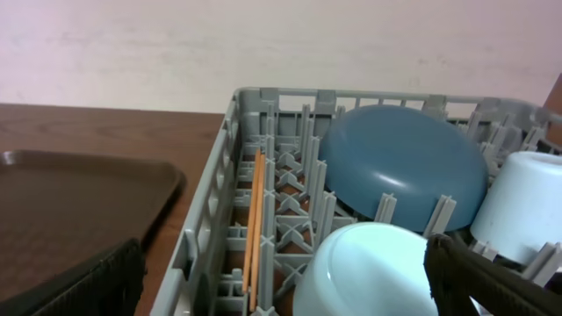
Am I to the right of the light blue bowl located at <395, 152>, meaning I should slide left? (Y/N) N.
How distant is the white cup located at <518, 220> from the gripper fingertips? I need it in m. The white cup located at <518, 220> is 0.249 m away.
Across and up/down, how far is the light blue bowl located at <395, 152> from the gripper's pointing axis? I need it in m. Aligning the claw with the light blue bowl located at <395, 152> in the tool frame takes 0.121 m to the right and 0.048 m down.
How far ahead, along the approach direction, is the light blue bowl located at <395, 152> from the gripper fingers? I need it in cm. Something like 20.1 cm.
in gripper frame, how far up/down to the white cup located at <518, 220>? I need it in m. The up/down offset of the white cup located at <518, 220> from the tool axis, in the gripper frame, is 0.077 m down.
